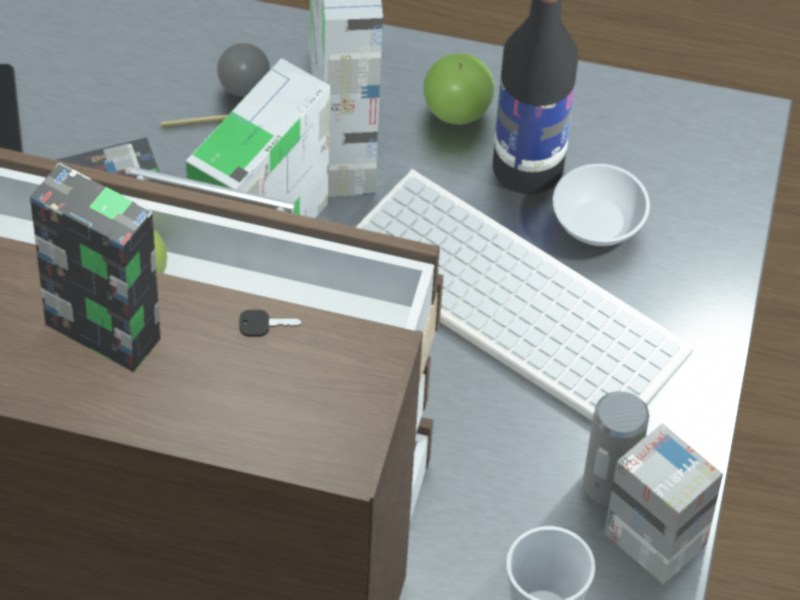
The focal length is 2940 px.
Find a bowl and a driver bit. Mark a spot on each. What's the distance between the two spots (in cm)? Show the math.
Bowl: pixel (601, 204), depth ≈ 307.0 cm
Driver bit: pixel (193, 121), depth ≈ 311.3 cm
Difference across the image ≈ 43.9 cm
Depth difference = 311.3 − 307.0 = 4.3 cm
Straight-line distance = √(difference across the image² + depth difference²) = √(43.9² + 4.3²) = 44.1 cm
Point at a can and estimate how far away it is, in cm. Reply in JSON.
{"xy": [612, 440], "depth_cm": 276.8}
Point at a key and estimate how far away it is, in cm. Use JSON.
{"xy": [261, 323], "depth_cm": 246.4}
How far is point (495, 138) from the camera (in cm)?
305.5
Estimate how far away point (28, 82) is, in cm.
314.2
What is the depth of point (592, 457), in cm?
281.7
